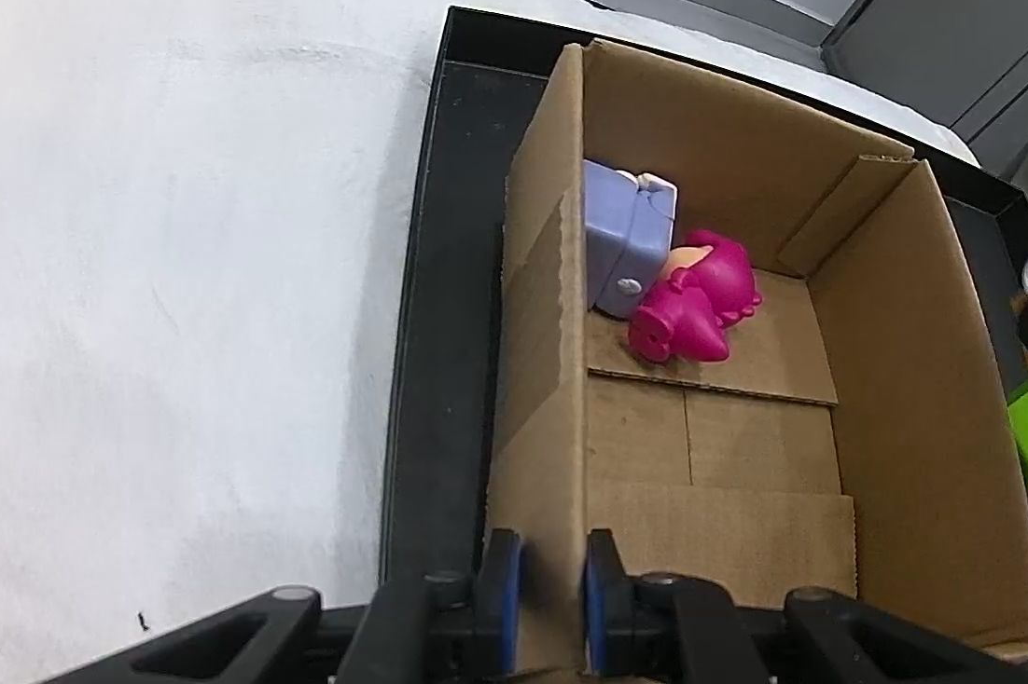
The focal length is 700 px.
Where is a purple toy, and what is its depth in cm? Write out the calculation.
Location: (678, 321)
Opposite edges: (632, 317), (716, 314)
Span in pixels = √((716 − 632)² + (317 − 314)²) = 84 px
True span ≈ 3.2 cm
Distance = focal length × true span / span in pixels = 700 × 3.2 / 84 = 26.7 cm
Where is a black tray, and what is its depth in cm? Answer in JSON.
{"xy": [496, 60], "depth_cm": 33.6}
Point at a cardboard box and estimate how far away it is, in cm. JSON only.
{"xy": [849, 456], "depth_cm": 27.8}
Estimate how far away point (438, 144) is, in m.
0.301
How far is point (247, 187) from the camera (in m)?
0.260
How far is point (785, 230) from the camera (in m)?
0.294
